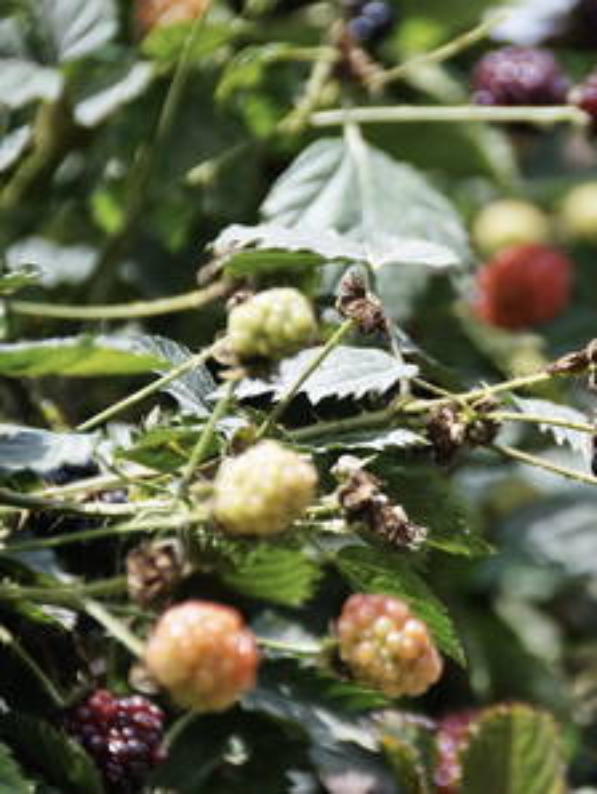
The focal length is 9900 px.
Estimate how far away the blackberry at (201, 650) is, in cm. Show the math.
Edges: (142, 656), (260, 656)
True size ≈ 2.1 cm
Apparent size = 260 − 142 = 118 px
Depth = focal length × true size / apparent size = 9900 × 2.1 / 118 = 176.2 cm
